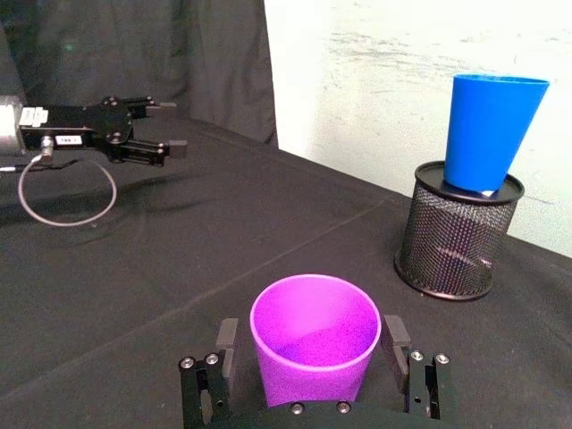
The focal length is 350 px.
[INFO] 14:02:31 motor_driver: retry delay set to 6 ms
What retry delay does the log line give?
6 ms

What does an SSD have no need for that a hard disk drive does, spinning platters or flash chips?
Spinning platters

If I'm looking through this camera, how far away is the point at [373, 201], in inches? A rough figure will do. Tell me briefly.
Close to 19 inches.

Can you tell how far the point at [533, 71] is from the camera, in inches? A rough figure will do. Tell me briefly.
Roughly 22 inches from the viewpoint.

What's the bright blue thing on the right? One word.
Cup

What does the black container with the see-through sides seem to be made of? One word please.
Metal

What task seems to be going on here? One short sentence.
A robot gripper seems to be picking up or holding a purple cup.

How much distance separates the camera from the purple cup located at [313, 357], in inches? A rough figure will do. Tell me briefly.
I'd estimate 9 inches.

